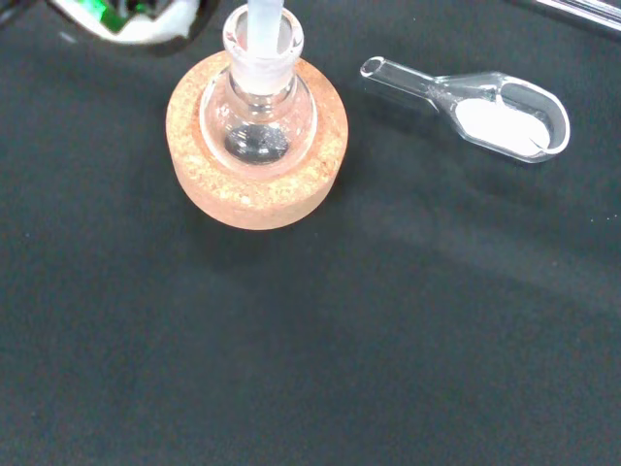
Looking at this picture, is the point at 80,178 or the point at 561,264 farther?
the point at 561,264

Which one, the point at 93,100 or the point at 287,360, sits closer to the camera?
the point at 287,360

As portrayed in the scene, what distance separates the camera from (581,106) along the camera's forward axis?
0.322 metres

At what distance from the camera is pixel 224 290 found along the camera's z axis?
26.3 cm

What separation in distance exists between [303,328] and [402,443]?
6.4cm

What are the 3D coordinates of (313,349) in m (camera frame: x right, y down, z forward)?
(0.000, 0.051, 0.260)

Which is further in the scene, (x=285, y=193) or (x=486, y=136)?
(x=486, y=136)

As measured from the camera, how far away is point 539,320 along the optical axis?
0.918 ft

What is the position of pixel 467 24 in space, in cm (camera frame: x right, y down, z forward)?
(8.4, -11.5, 32.8)

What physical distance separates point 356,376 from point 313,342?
0.024m

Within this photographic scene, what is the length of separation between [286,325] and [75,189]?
0.112 m

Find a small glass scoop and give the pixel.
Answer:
(480,105)

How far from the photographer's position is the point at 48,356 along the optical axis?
0.244m

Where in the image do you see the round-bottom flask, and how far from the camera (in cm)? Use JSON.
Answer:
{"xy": [258, 117], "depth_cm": 24.2}

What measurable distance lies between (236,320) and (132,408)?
0.054 metres

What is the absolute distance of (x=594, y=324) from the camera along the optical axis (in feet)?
0.929

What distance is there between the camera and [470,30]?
32.7 cm

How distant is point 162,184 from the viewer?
27.4 cm

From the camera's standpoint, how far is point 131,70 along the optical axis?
11.40 inches

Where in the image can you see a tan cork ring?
(257, 190)
